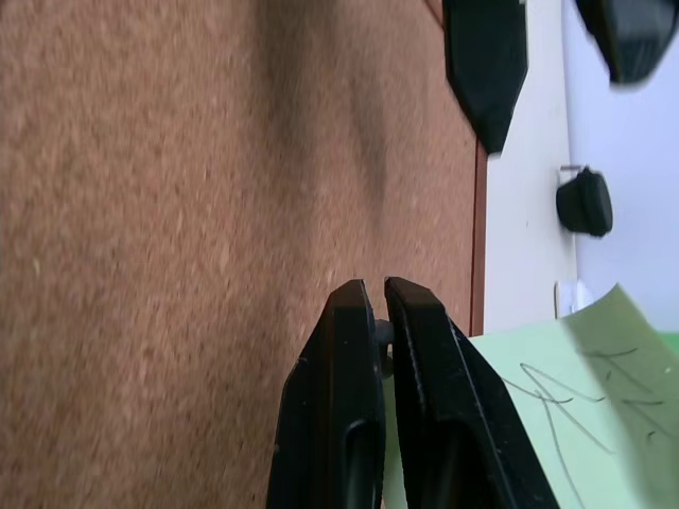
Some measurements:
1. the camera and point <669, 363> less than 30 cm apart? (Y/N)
Y
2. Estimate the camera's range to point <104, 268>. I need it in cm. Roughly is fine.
10
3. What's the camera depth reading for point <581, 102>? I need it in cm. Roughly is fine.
57
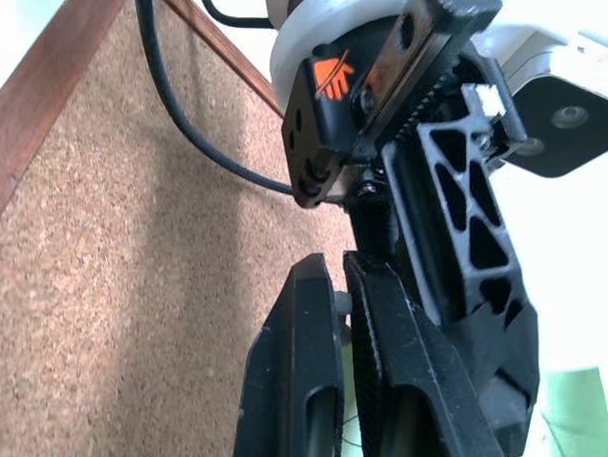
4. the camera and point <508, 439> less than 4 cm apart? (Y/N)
N
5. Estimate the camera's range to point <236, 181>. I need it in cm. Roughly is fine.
22
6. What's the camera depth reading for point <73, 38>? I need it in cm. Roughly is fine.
16
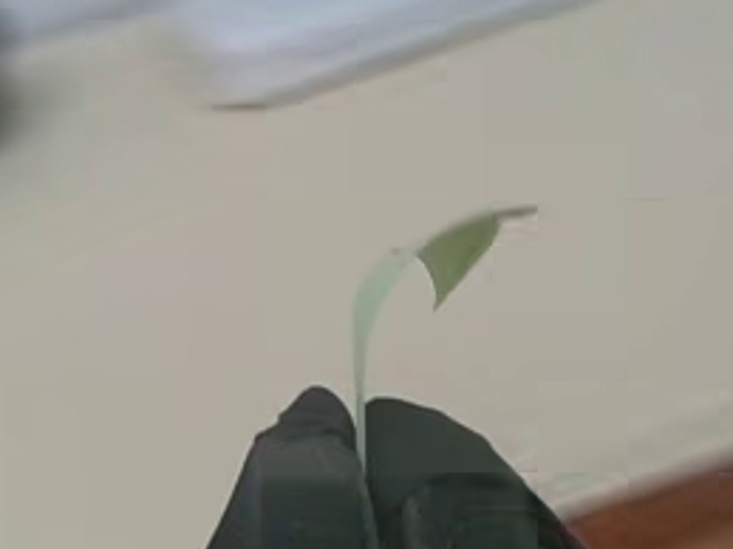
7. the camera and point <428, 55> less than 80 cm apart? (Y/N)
Y
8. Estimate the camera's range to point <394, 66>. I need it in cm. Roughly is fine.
46
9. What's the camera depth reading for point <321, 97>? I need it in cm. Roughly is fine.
45
